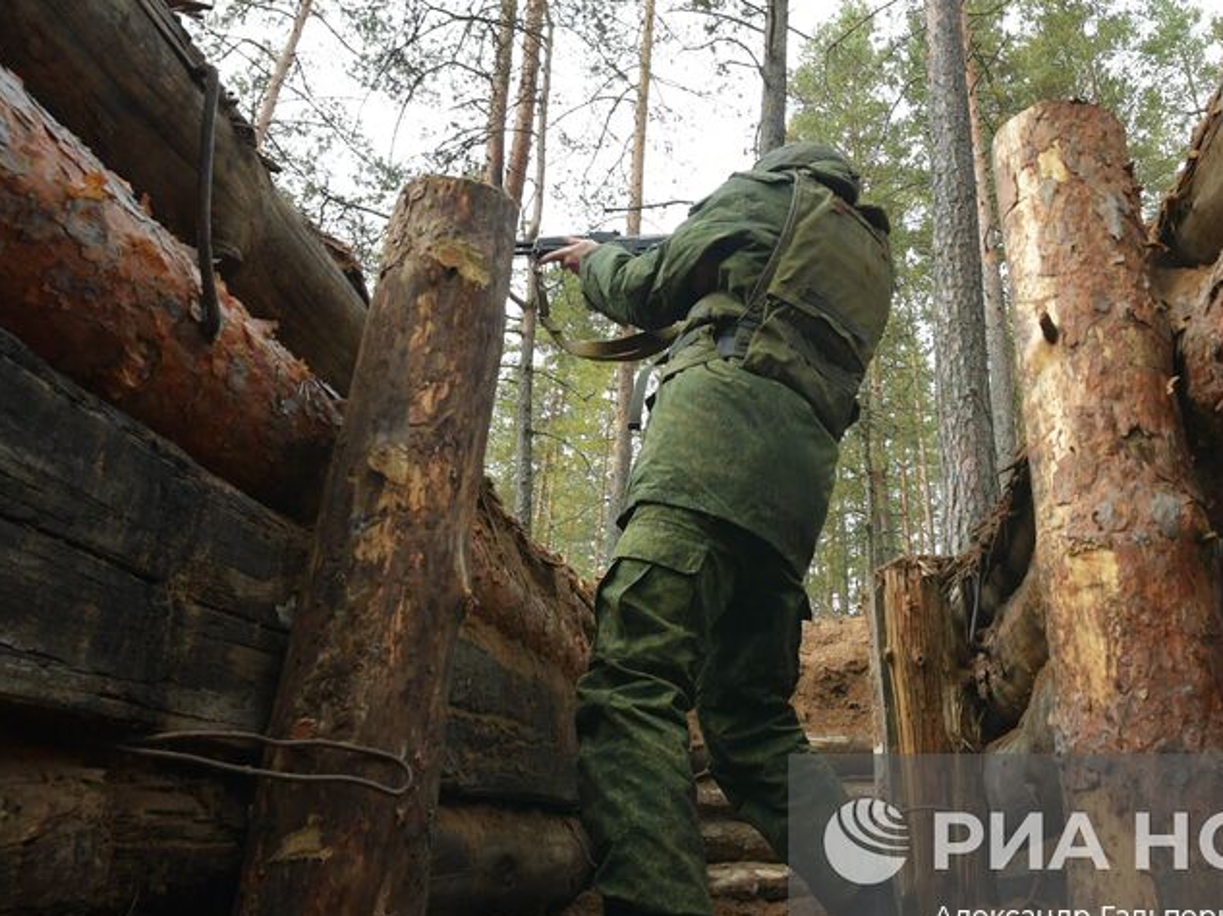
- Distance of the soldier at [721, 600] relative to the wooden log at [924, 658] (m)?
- 0.52m
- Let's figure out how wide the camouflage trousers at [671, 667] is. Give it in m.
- 0.35m
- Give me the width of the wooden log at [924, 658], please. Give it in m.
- 0.15m
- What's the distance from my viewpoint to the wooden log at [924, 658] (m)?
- 2.54m
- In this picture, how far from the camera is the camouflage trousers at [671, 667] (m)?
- 2.12m
